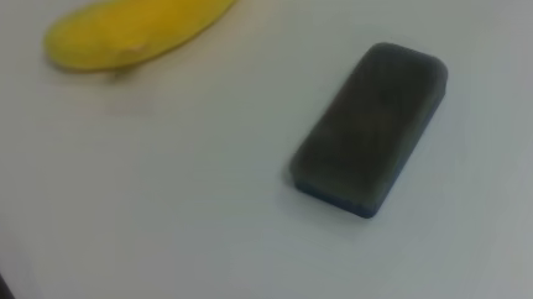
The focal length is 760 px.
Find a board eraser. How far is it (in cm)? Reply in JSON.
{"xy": [350, 158], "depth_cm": 42.1}
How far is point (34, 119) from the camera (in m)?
0.46
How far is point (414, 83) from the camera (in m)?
0.45
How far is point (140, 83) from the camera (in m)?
0.48
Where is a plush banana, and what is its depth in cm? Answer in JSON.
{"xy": [120, 31], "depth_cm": 47.0}
